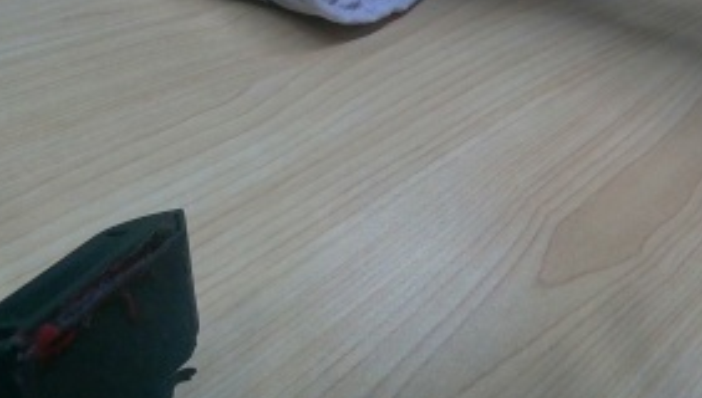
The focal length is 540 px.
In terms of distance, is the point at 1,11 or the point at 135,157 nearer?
the point at 135,157

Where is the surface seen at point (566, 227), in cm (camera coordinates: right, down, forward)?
(6.5, 0.9, 15.6)

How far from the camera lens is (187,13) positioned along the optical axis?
0.251 metres

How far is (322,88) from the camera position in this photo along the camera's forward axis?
0.209m

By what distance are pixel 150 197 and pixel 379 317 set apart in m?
0.081

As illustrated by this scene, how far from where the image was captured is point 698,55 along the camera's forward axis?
0.224m

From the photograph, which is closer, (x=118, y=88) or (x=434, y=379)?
(x=434, y=379)

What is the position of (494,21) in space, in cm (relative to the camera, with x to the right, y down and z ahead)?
(6.7, -8.2, 24.6)

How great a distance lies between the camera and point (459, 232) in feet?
0.510

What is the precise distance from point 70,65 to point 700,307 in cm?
23.4

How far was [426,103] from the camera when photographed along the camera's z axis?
0.660 feet

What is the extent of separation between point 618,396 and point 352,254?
0.076 m

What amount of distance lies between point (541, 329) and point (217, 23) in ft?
0.625

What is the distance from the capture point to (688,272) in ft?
0.468

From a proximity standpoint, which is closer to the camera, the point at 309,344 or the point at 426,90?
the point at 309,344

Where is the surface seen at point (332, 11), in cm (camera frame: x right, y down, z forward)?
(-0.7, -7.5, 22.0)

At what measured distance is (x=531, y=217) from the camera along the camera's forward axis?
0.522 feet

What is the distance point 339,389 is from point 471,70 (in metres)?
0.143

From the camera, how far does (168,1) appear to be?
0.854ft

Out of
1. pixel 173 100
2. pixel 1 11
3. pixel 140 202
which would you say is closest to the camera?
pixel 140 202

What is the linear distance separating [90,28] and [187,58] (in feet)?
0.166

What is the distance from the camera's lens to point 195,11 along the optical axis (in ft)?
0.829

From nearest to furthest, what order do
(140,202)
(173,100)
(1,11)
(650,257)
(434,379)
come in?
(434,379) < (650,257) < (140,202) < (173,100) < (1,11)
